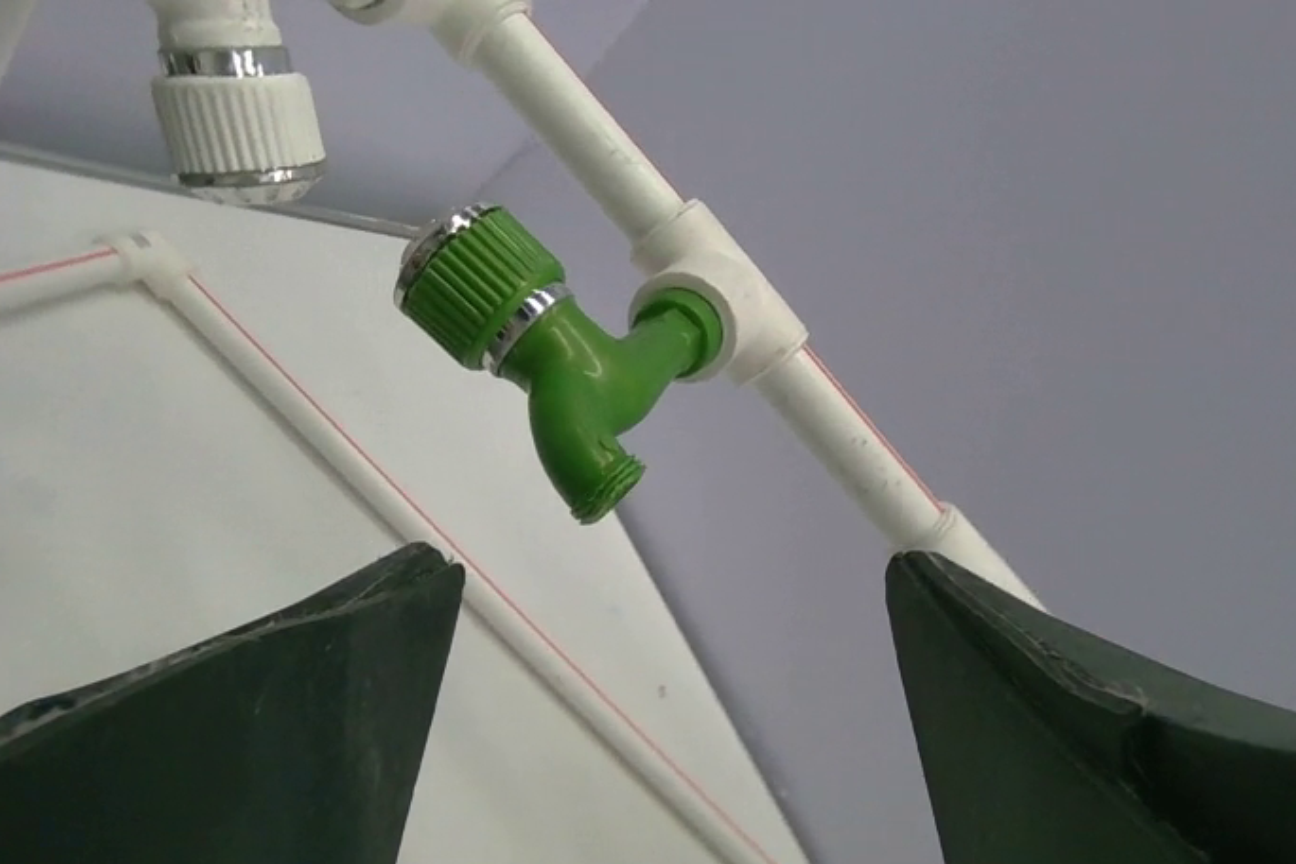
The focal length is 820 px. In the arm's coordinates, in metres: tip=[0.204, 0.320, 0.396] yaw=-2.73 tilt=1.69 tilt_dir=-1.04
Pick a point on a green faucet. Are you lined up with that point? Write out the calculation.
Green faucet: at (549, 339)
Where the gripper would land if it went straight down: below the picture
Error right in the picture: about -0.022 m
Error up in the picture: about 0.069 m
Picture right, in the arm's axes = (cos(yaw), sin(yaw)) = (cos(-2.73), sin(-2.73)) = (-0.916, -0.400)
Picture up, in the arm's axes = (-sin(yaw), cos(yaw)) = (0.400, -0.916)
Move = error right * picture right + error up * picture up = -0.022 * (-0.916, -0.400) + 0.069 * (0.400, -0.916) = (0.048, -0.054) m
Goal = tip + move = (0.204, 0.320) + (0.048, -0.054) = (0.252, 0.266) m
Length of the move = sqrt(0.048^2 + (-0.054)^2) = 0.072 m
Lined up (within 0.02 m)? 0.072 >= 0.02, so no
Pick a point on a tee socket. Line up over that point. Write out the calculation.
Tee socket: at (706, 284)
Where the gripper would land if it went straight down: below the picture
Error right in the picture: about 0.018 m
Error up in the picture: about 0.126 m
Picture right, in the arm's axes = (cos(yaw), sin(yaw)) = (cos(-2.73), sin(-2.73)) = (-0.916, -0.400)
Picture up, in the arm's axes = (-sin(yaw), cos(yaw)) = (0.400, -0.916)
Move = error right * picture right + error up * picture up = 0.018 * (-0.916, -0.400) + 0.126 * (0.400, -0.916) = (0.034, -0.123) m
Goal = tip + move = (0.204, 0.320) + (0.034, -0.123) = (0.238, 0.197) m
Length of the move = sqrt(0.034^2 + (-0.123)^2) = 0.128 m
Lined up to begin with (within 0.02 m)? 0.128 >= 0.02, so no
